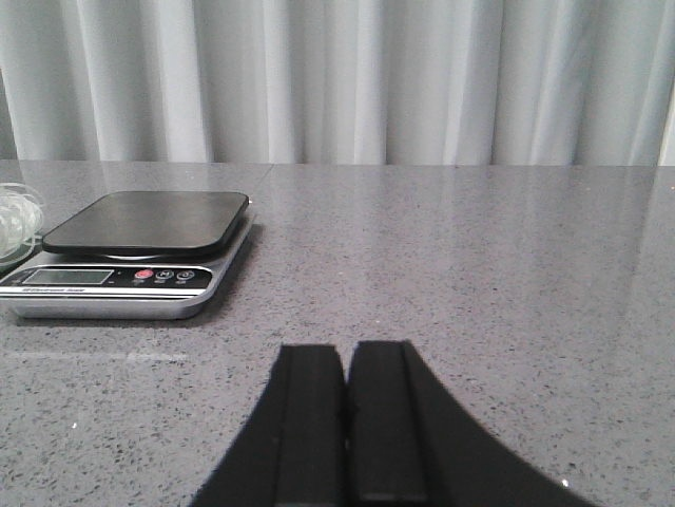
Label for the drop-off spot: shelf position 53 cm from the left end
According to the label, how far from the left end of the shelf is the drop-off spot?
The drop-off spot is 53 cm from the left end of the shelf.

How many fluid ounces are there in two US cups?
16 fluid ounces

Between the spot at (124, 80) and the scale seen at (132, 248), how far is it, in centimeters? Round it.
50

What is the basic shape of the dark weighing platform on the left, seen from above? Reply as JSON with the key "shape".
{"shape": "rectangle"}

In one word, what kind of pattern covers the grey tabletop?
Speckled

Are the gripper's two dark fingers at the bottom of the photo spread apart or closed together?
closed together

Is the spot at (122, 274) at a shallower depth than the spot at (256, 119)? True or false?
True.

